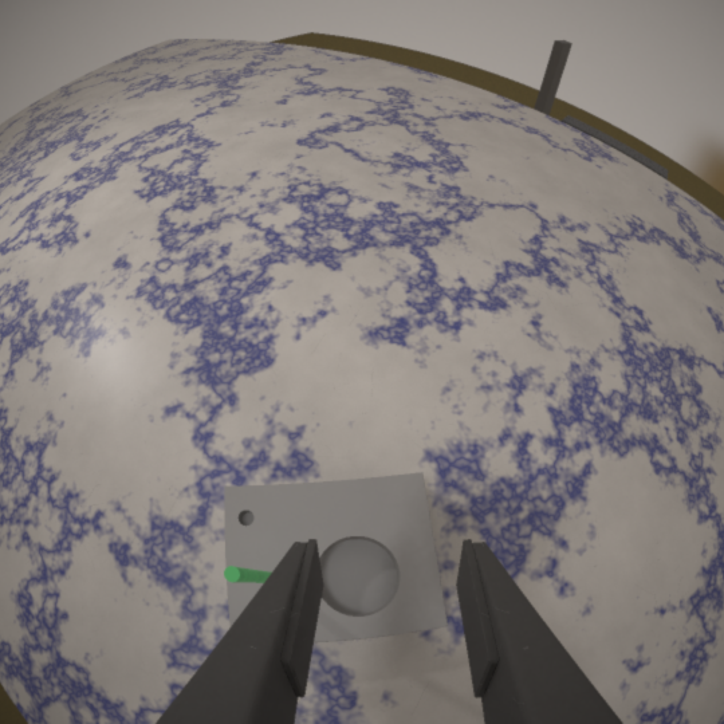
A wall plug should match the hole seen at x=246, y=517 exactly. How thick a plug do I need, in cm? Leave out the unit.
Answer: 0.8
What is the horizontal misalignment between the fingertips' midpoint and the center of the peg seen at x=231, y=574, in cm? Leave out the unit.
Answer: 4.6
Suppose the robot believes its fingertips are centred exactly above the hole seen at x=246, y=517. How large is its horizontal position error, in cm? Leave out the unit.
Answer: 6.6
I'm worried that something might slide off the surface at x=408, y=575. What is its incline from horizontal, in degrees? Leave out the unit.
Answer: 0
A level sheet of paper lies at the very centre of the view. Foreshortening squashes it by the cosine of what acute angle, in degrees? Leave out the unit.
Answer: 32
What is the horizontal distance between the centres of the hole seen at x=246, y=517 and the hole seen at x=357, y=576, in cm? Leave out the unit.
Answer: 6.1
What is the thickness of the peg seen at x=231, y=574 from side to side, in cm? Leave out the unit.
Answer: 0.5
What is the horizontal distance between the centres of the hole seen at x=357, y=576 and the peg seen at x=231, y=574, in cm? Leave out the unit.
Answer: 4.0
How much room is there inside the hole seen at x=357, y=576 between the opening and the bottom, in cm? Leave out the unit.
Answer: 1.6
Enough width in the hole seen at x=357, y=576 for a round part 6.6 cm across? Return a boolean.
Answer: False
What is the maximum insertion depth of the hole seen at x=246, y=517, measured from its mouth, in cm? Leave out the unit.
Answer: 0.7
